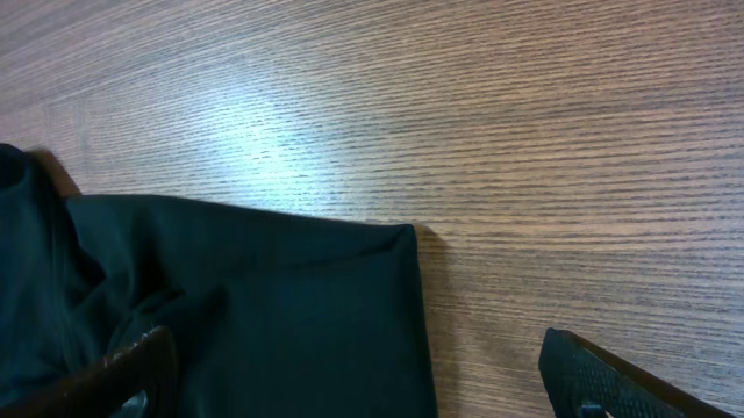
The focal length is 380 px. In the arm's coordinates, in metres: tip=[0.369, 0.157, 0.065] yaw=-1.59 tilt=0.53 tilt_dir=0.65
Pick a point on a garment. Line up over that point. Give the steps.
Garment: at (283, 292)
Where the gripper would land: (427, 284)
Offset right in the picture ≈ -0.071 m
Offset up in the picture ≈ -0.009 m
Picture right, in the arm's axes = (cos(yaw), sin(yaw)) = (cos(-1.59), sin(-1.59)) = (-0.019, -1.000)
Picture up, in the arm's axes = (-sin(yaw), cos(yaw)) = (1.000, -0.019)
Move = offset right · picture right + offset up · picture up = -0.071 · (-0.019, -1.000) + (-0.009) · (1.000, -0.019) = (-0.008, 0.071) m
Goal = tip + move = (0.369, 0.157) + (-0.008, 0.071) = (0.361, 0.228) m
Distance to move = √((-0.008)² + 0.071²) = 0.071 m
Lined up before moving (within 0.02 m)? 0.071 ≥ 0.02, so no
